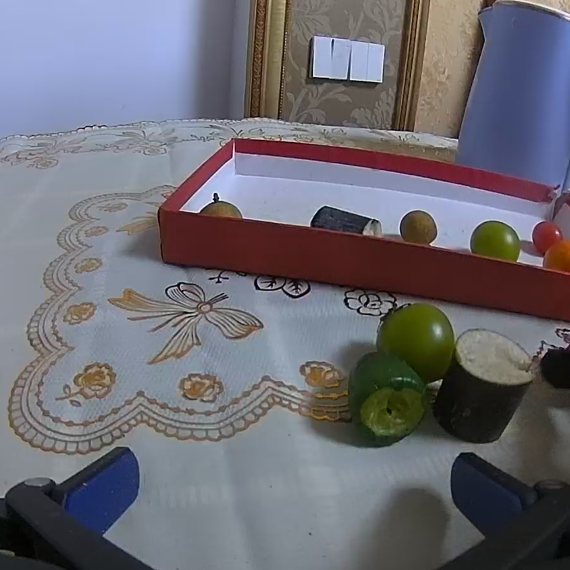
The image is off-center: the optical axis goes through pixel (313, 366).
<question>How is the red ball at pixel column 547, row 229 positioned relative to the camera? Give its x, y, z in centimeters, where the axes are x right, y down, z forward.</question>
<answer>[19.4, -8.6, 32.3]</answer>
